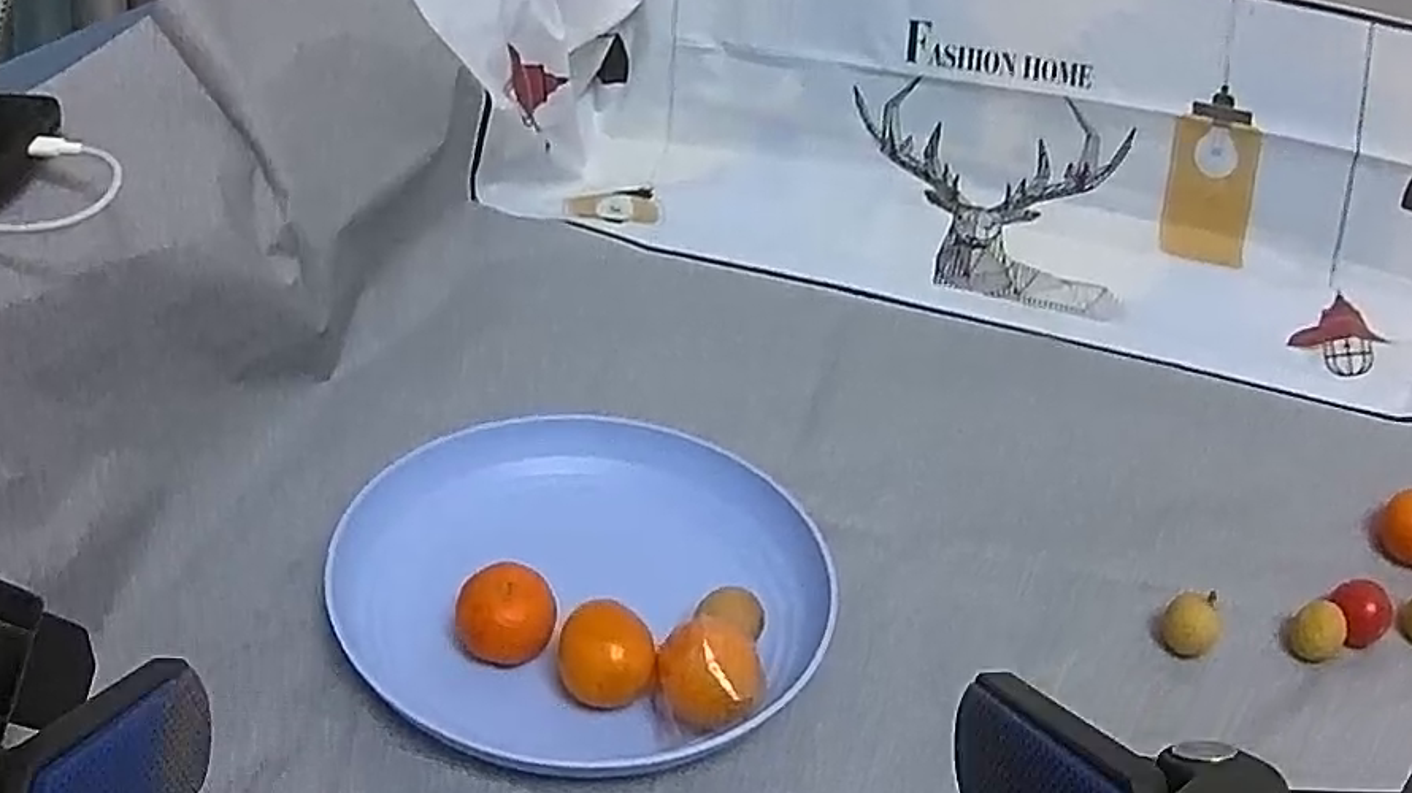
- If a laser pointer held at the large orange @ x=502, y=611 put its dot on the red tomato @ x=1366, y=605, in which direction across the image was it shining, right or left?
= right
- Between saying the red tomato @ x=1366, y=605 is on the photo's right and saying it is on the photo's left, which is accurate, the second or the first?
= the first
